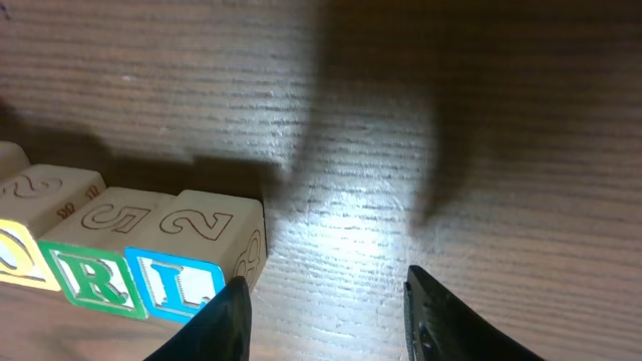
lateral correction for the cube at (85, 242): 0.07 m to the left
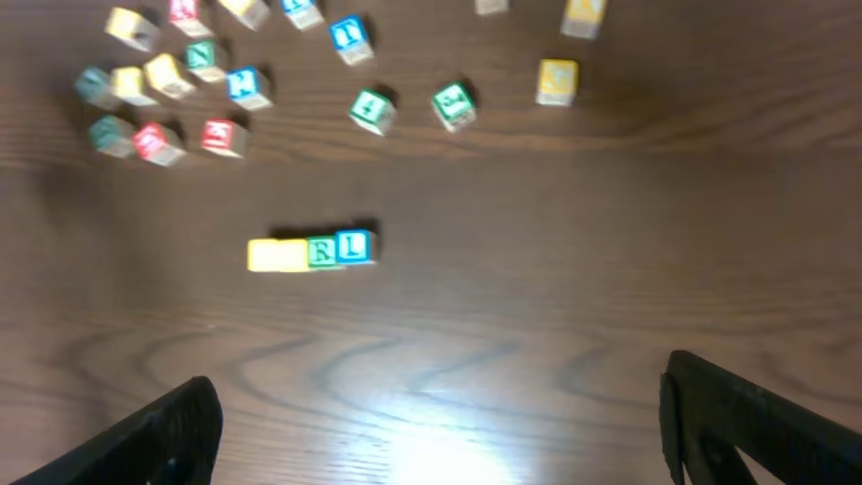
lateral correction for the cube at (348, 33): 0.08 m to the left
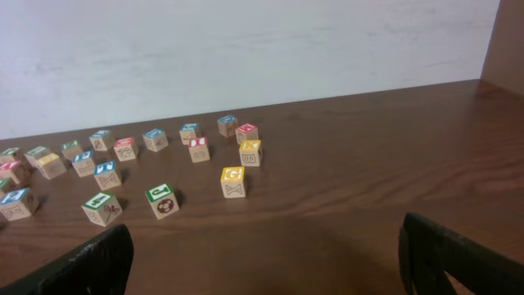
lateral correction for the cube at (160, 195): 0.13 m to the left
